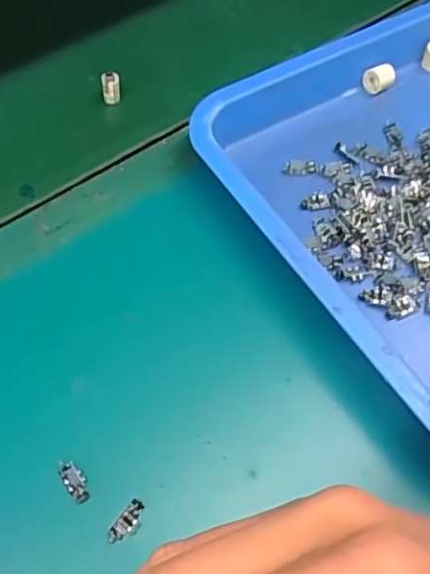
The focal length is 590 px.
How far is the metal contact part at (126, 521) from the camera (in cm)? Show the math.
Edge pixels: (141, 501), (111, 543)
Actual span ≈ 3.0 cm
Apparent span = √((141 - 111)² + (543 - 501)²) = 52 px
Distance from the camera = focal length · actual span / apparent span = 590 · 3.0 / 52 = 34.0 cm
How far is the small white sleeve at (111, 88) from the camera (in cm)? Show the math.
Edge pixels: (109, 71), (113, 105)
Actual span ≈ 2.9 cm
Apparent span = √((113 - 109)² + (105 - 71)²) = 34 px
Distance from the camera = focal length · actual span / apparent span = 590 · 2.9 / 34 = 50.3 cm
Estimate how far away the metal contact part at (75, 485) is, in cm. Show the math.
Edge pixels: (63, 461), (85, 502)
Actual span ≈ 2.7 cm
Apparent span = √((85 - 63)² + (502 - 461)²) = 47 px
Distance from the camera = focal length · actual span / apparent span = 590 · 2.7 / 47 = 33.9 cm
